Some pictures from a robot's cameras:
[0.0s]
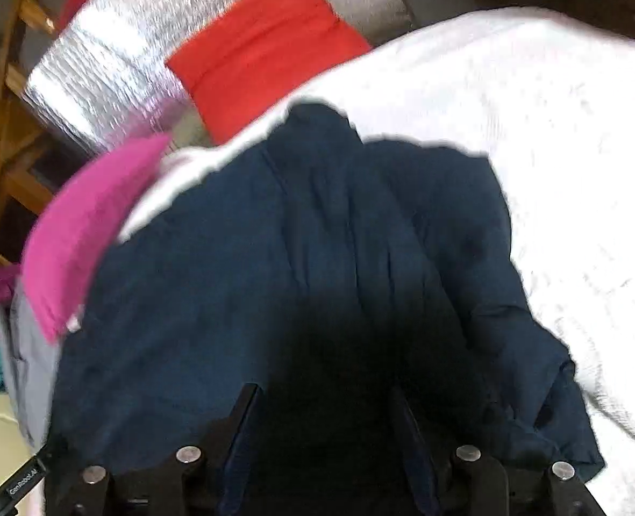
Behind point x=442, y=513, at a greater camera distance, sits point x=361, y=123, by 10.3 inches.
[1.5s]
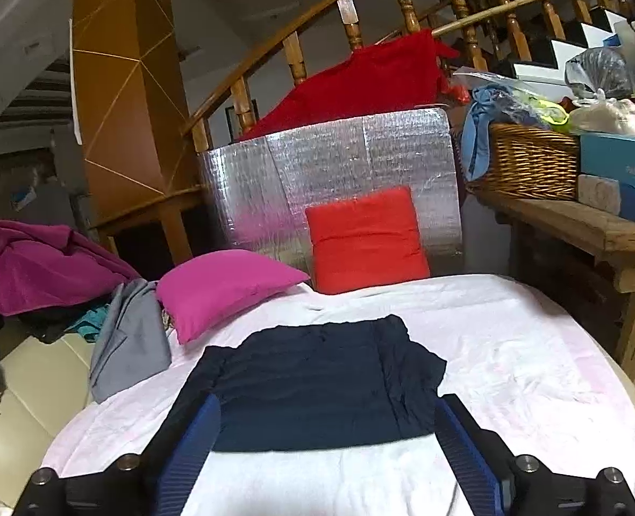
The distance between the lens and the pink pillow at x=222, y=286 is 34.2 inches.
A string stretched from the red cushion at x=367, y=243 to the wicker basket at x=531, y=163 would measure 24.5 inches.
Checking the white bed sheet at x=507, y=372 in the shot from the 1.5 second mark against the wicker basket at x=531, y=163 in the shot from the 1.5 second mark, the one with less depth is the white bed sheet.
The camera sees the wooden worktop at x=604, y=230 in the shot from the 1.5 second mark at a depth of 17.8 inches.
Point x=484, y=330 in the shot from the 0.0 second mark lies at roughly 4.4 inches from the camera.
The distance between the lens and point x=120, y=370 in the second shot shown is 30.4 inches.
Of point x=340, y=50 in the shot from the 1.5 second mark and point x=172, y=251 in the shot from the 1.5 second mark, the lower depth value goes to point x=172, y=251 in the shot from the 1.5 second mark.
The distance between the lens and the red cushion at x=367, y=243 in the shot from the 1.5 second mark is 45.9 inches.
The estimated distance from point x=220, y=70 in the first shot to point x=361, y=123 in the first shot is 21.1 inches.
